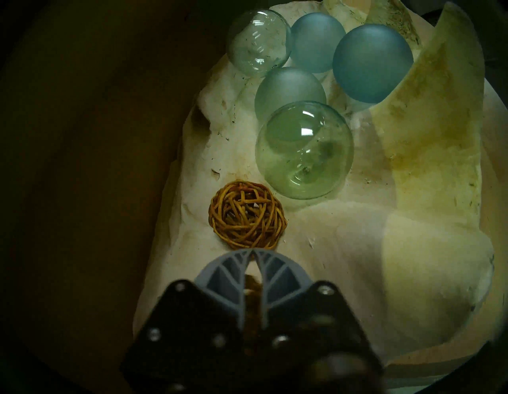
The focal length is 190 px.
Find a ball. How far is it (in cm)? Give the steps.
Position in the image: (304, 144)
Endpoints: (263, 175), (347, 124)
Apparent size = sqrt((347 - 263)^2 + (175 - 124)^2) = 98 px
Real size: about 10.0 cm
Depth = focal length * real size / apparent size = 190 * 10.0 / 98 = 19.4 cm
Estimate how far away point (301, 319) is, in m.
0.064
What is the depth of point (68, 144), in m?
0.215
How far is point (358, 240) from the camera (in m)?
0.119
